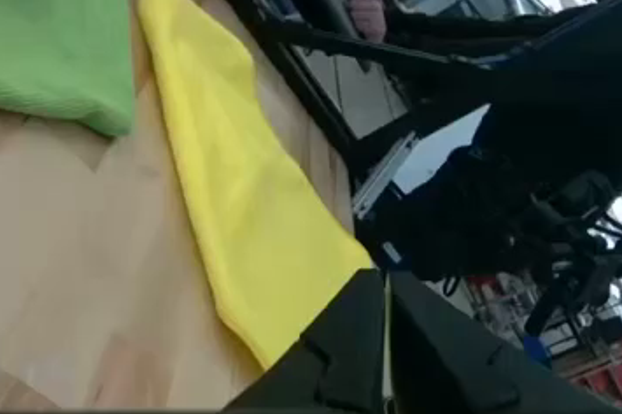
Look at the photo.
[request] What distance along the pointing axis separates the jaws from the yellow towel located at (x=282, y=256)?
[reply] ~23.8 cm.
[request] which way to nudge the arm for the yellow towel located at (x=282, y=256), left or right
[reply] Left.
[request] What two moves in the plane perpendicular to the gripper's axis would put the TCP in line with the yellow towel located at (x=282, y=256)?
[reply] Left: 4.4 cm and down: 11.0 cm.
